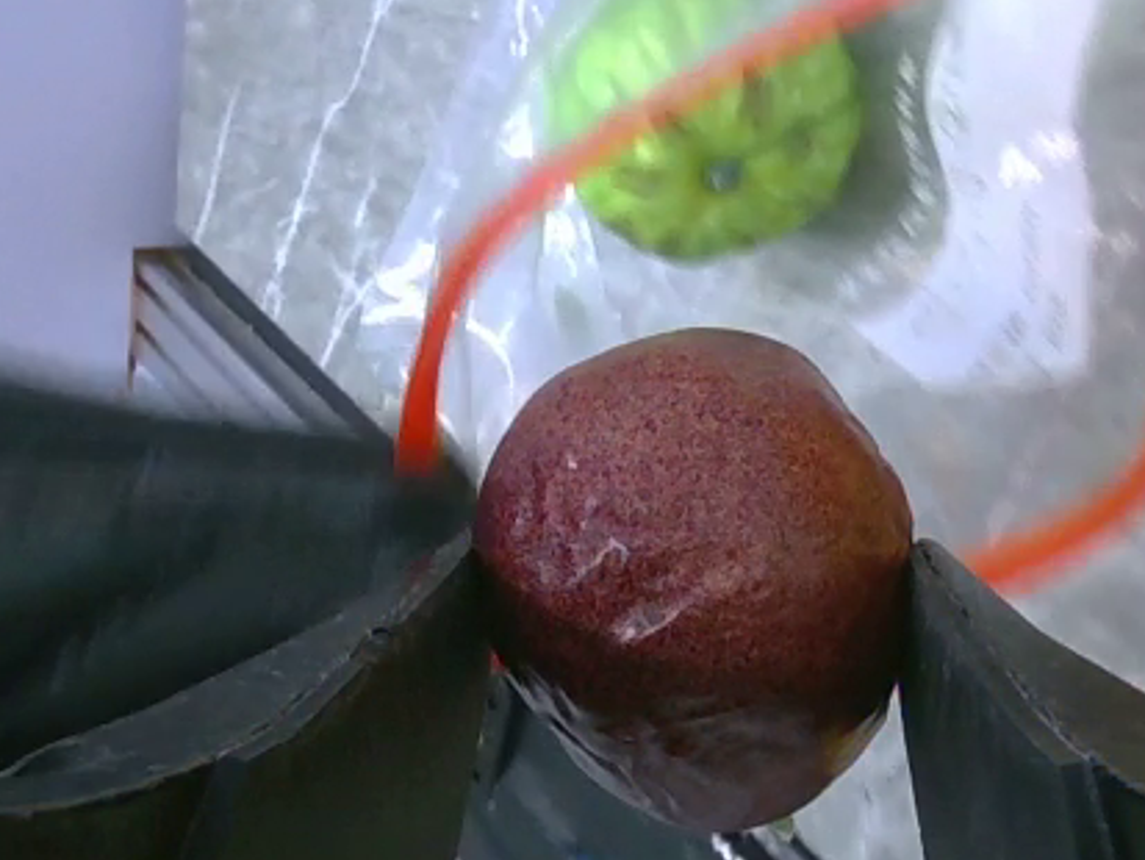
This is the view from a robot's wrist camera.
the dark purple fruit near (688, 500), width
2.1 inches
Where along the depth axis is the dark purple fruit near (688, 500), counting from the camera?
4.8 inches
